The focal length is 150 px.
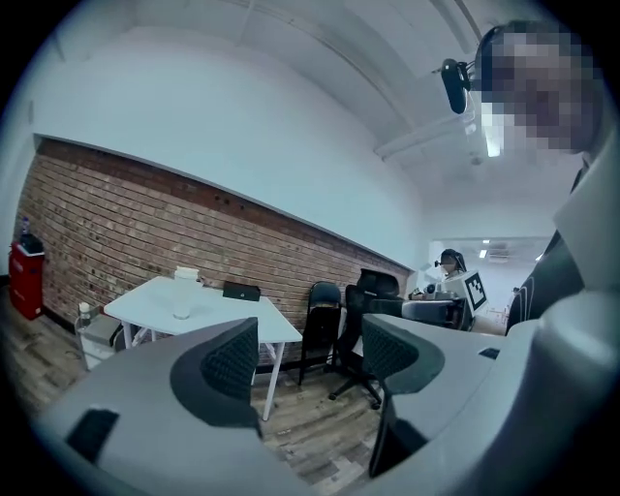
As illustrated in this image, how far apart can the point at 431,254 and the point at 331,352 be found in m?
2.760

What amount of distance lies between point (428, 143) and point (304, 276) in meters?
2.188

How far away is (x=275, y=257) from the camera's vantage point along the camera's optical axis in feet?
3.775

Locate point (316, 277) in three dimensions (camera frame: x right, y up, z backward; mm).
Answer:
(51, -284, -1369)

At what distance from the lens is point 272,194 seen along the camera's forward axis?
991 millimetres

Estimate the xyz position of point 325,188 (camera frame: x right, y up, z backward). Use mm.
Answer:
(125, 528, -1246)

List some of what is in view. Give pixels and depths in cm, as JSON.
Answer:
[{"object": "bottle", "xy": [182, 303], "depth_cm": 41.8}]

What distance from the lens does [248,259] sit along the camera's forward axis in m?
1.035

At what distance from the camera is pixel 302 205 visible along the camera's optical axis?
112.8 cm

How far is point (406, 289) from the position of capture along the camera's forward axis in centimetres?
261.4

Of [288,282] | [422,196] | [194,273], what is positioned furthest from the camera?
[422,196]

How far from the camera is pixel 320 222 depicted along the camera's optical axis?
1222 millimetres

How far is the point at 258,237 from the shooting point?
3.515ft

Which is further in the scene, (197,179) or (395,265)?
(395,265)

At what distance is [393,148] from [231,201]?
2047 mm

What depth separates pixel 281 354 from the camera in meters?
0.674

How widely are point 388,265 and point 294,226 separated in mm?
1693

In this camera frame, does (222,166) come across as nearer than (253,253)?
Yes
